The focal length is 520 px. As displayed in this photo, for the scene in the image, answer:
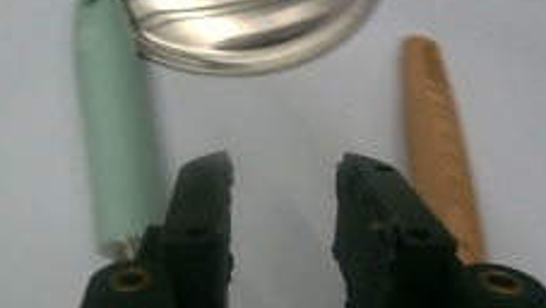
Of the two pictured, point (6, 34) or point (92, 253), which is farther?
point (6, 34)

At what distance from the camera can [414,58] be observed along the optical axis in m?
0.21

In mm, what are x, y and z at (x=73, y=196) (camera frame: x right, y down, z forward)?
(-75, 16, 192)

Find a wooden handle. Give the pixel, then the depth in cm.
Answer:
(441,147), 18.6 cm

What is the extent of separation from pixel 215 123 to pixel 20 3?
108mm

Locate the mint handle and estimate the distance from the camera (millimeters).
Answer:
(116, 126), 187 millimeters

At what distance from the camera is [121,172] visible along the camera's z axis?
0.18m

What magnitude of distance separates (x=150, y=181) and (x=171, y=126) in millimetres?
34

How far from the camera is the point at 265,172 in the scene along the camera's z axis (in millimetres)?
202

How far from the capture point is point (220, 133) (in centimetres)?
20.8

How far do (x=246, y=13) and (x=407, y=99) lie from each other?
0.261 feet

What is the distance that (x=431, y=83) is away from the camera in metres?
0.20

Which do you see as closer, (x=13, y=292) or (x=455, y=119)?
(x=13, y=292)

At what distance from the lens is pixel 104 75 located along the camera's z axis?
0.20 metres

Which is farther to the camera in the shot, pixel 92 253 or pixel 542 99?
pixel 542 99

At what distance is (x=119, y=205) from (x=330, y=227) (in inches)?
3.02

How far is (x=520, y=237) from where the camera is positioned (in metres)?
0.20

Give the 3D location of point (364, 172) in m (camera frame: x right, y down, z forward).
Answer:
(0.017, 0.003, 0.097)

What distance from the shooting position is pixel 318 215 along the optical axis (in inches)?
7.71
